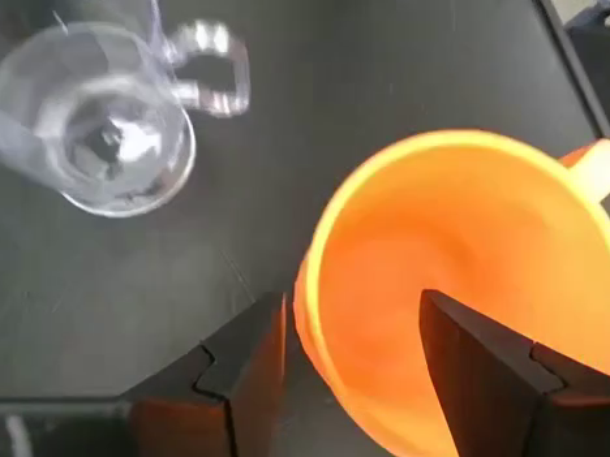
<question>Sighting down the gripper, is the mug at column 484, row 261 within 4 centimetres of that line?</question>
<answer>No</answer>
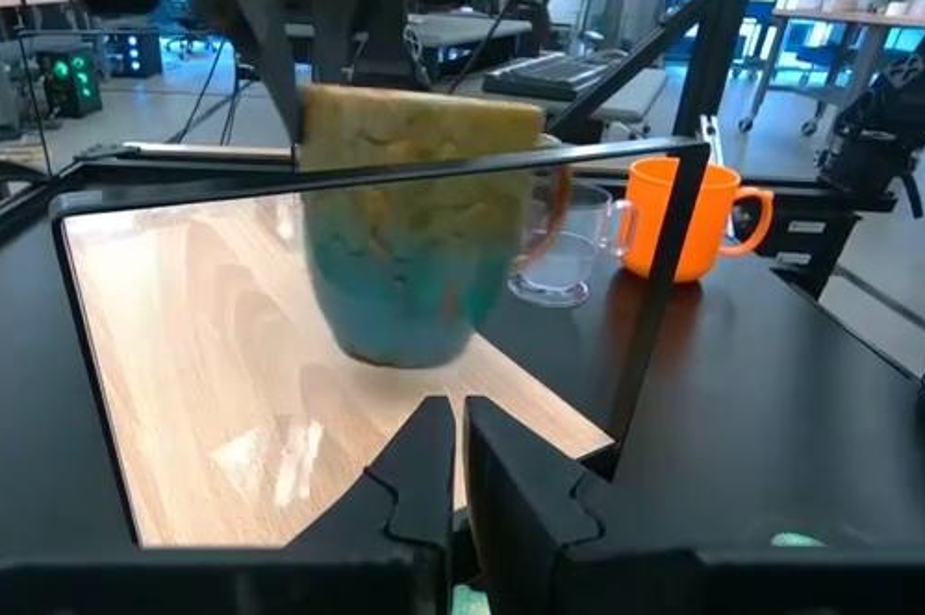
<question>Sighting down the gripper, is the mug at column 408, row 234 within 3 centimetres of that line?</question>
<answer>Yes</answer>
